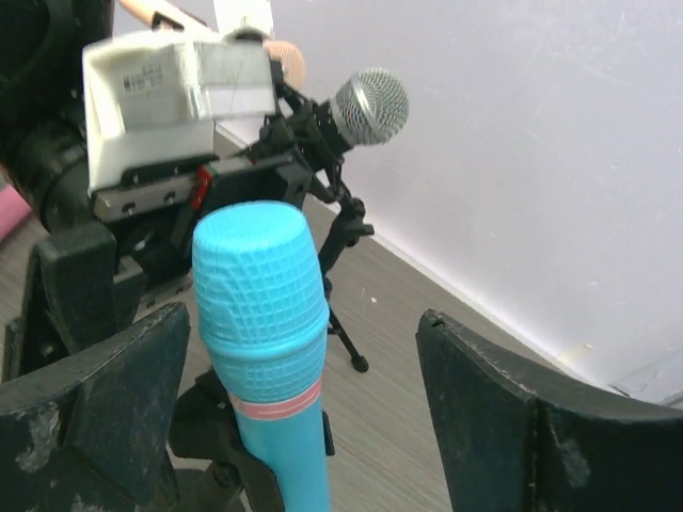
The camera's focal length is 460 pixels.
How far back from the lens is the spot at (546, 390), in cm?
8.2 centimeters.
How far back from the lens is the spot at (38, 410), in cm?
6.7 centimeters.
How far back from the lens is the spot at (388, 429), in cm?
49.0 centimeters.
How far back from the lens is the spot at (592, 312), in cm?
64.0 centimeters.
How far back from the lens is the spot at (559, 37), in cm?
50.2 centimeters.
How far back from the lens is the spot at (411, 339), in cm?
58.8 centimeters.
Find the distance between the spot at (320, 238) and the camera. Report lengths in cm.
64.5 centimeters.
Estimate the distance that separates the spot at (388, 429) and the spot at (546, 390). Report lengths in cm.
43.9 centimeters.
